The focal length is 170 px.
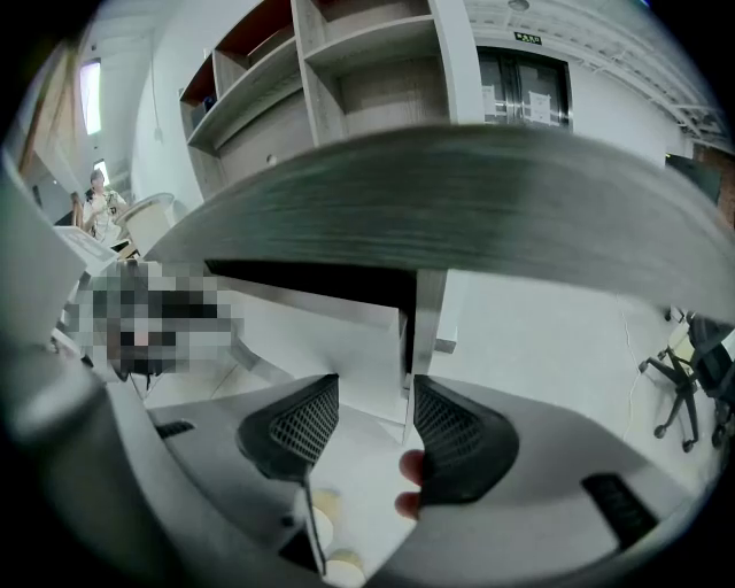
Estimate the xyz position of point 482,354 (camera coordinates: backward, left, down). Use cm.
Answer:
(-68.3, -50.5, 27.5)

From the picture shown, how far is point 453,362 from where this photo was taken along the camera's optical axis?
68.5cm

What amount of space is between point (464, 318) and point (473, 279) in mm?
391

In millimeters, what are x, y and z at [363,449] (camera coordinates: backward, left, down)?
(-469, 25, 525)

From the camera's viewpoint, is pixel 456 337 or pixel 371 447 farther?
pixel 456 337

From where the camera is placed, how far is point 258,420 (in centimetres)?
4.3

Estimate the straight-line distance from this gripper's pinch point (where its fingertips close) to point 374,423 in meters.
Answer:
0.587

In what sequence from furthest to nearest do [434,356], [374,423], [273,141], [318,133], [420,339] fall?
1. [434,356]
2. [374,423]
3. [273,141]
4. [318,133]
5. [420,339]

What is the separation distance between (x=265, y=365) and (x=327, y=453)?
0.532 meters

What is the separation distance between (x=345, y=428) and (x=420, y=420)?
0.632 meters

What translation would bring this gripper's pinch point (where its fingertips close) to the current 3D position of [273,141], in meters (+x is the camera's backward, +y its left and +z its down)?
(-0.293, 0.296, -0.527)

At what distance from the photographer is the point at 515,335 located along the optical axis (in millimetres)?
712

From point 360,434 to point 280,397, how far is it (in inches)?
24.98

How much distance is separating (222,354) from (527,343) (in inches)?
60.57

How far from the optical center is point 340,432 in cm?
51.7

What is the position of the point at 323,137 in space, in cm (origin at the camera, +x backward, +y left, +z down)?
(-27.3, 9.5, -31.3)

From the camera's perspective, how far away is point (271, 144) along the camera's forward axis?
1.334ft

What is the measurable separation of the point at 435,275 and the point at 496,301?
3.663 feet

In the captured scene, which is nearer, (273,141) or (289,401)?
(289,401)

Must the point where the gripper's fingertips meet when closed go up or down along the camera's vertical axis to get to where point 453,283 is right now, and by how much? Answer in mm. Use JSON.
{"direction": "up", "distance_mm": 87}

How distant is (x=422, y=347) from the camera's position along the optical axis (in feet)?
0.285

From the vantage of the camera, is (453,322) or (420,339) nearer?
(420,339)

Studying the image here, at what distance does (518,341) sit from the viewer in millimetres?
683

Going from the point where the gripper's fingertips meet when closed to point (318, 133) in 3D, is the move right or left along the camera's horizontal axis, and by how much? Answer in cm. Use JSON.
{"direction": "left", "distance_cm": 9.4}

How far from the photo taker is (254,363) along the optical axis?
78.2 cm

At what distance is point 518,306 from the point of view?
849 millimetres

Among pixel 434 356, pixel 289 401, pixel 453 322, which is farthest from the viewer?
pixel 434 356
